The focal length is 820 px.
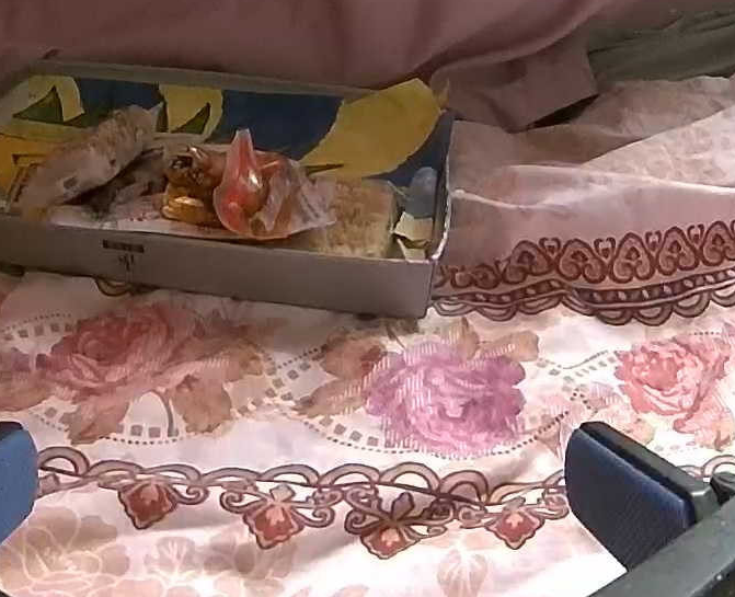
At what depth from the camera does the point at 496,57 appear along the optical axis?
71.1 centimetres

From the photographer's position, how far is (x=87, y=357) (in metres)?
0.406

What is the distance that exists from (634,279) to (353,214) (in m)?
0.175

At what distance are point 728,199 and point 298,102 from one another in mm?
344

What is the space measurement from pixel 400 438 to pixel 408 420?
12 mm

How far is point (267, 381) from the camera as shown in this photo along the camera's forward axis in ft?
1.324

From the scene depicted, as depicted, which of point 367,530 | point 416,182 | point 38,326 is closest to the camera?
point 367,530

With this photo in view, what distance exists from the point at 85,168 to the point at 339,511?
25.2 cm

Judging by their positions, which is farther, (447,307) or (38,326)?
(447,307)

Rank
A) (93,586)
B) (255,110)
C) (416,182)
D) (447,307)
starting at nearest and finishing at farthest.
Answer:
(93,586) < (447,307) < (416,182) < (255,110)

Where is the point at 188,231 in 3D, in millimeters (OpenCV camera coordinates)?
(-99, -37, 446)

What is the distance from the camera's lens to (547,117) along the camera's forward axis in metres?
0.723

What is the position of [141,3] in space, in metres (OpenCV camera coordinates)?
(-0.215, -0.282, 0.730)

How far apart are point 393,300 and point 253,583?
19.0cm

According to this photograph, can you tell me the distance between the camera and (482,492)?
34.5 centimetres

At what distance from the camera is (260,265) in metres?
0.438

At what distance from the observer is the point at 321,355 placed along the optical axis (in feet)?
1.379

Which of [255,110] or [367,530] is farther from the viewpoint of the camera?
[255,110]

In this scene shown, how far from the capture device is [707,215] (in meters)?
0.480

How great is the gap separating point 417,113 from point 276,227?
0.692 feet

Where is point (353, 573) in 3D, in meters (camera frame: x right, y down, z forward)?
(-0.004, 0.107, 0.307)

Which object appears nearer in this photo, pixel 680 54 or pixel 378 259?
pixel 378 259

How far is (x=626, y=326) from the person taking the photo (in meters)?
0.465
